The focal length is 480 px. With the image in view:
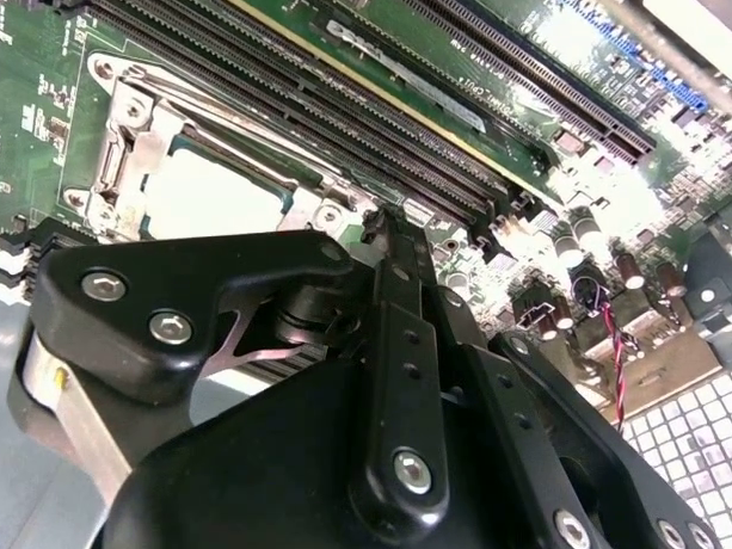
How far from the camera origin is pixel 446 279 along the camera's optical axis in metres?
0.18

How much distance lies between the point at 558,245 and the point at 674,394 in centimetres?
6.5

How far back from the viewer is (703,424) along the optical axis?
152mm

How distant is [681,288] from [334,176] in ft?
0.41

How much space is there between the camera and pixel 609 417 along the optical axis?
18.2 cm

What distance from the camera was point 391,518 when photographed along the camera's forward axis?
6.0 cm

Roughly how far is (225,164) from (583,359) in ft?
0.50

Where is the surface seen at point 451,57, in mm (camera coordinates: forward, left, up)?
(132, -24, 61)

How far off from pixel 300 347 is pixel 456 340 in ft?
0.12

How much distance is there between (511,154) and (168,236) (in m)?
0.12

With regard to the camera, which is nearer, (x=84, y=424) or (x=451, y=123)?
(x=84, y=424)

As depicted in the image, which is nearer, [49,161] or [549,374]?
[549,374]

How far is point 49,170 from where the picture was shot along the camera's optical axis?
167 mm

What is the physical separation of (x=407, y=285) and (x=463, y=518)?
0.196ft

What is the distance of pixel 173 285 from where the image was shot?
0.08 m

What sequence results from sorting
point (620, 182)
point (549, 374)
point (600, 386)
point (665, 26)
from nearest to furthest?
point (665, 26), point (549, 374), point (620, 182), point (600, 386)

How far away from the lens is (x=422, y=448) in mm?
69

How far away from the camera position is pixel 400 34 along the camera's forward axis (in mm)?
129

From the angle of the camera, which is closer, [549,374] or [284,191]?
[549,374]

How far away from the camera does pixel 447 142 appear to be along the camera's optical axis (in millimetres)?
145

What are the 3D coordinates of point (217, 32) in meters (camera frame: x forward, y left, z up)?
(0.128, 0.041, 0.066)

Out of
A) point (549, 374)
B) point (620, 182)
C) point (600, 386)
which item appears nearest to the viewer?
point (549, 374)

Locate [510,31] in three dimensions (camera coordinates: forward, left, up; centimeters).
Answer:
(12.1, -3.7, 6.3)
